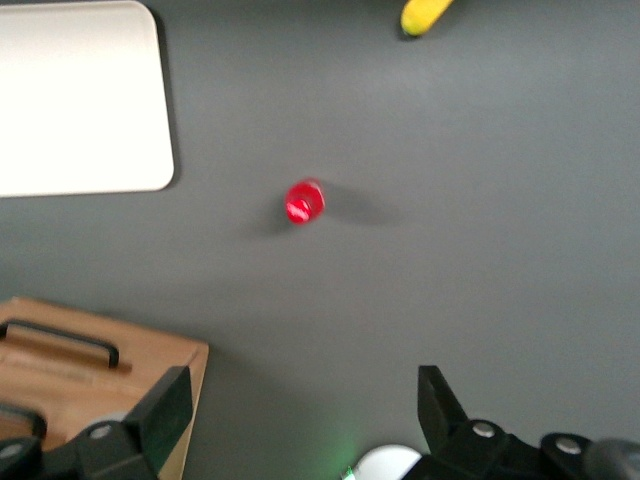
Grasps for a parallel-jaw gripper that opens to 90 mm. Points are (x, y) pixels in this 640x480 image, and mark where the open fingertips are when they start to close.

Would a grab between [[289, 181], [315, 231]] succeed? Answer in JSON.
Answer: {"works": true}

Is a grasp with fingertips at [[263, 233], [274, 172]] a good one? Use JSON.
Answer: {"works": false, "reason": "misses"}

